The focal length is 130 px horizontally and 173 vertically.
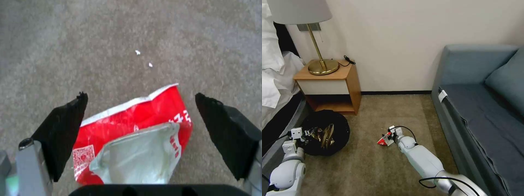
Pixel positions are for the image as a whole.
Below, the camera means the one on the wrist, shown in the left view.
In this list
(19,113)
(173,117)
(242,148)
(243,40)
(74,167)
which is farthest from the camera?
(243,40)

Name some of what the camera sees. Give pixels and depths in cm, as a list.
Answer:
- red-and-white wrapper (133, 136): 13.2 cm

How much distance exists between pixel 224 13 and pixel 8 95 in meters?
0.421

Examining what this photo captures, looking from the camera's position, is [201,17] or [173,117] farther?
[201,17]

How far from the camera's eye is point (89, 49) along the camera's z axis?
25.0 centimetres

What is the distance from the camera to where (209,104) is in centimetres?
10.2

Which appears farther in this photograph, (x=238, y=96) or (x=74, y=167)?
(x=238, y=96)

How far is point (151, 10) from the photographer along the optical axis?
0.283 metres

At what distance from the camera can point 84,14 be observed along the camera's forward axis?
284 millimetres

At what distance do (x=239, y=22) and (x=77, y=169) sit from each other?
34.2cm

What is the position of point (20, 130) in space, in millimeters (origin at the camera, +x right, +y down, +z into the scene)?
(-168, 37, 200)

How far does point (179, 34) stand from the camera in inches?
10.10

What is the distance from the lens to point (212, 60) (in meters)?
0.233

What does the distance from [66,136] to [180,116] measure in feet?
0.466

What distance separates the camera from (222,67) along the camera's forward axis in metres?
0.228

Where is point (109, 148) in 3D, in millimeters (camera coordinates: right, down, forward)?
(-20, 34, 121)

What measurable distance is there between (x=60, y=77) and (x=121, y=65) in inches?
4.24

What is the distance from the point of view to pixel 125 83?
0.222 metres
